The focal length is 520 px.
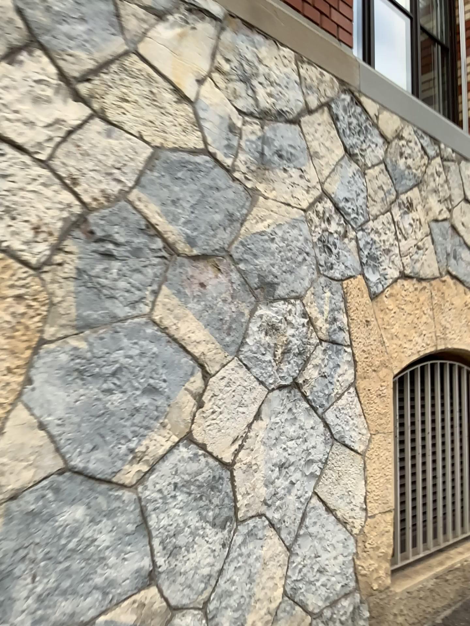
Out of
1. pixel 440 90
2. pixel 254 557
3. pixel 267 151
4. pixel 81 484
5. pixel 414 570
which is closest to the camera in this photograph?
pixel 81 484

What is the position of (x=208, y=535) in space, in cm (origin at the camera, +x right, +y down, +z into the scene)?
(-8, 75, 171)

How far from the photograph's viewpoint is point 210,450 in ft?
5.71

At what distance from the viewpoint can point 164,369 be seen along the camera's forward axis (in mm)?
1641

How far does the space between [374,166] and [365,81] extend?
17.1 inches

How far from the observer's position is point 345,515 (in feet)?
7.18

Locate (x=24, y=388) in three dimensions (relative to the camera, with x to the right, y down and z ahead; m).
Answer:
(-0.53, 0.21, 1.33)

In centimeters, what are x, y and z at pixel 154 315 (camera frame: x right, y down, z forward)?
(-25, 3, 163)

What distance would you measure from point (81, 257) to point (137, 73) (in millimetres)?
625

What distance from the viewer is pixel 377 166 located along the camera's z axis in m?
2.56

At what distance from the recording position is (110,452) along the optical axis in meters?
1.49

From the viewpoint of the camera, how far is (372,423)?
2.41 m

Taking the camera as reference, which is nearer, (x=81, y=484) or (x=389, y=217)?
(x=81, y=484)

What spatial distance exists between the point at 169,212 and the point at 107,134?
298mm

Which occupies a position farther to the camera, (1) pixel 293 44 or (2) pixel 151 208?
(1) pixel 293 44

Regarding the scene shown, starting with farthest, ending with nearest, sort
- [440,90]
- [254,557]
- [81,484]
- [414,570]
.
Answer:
[440,90], [414,570], [254,557], [81,484]

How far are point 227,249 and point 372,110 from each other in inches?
49.0

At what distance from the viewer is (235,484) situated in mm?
1799

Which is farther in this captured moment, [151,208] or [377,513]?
[377,513]

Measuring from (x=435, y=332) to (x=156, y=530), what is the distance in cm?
186

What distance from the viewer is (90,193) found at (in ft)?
4.91

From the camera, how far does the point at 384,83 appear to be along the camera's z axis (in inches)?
107

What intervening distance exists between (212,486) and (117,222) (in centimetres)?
91
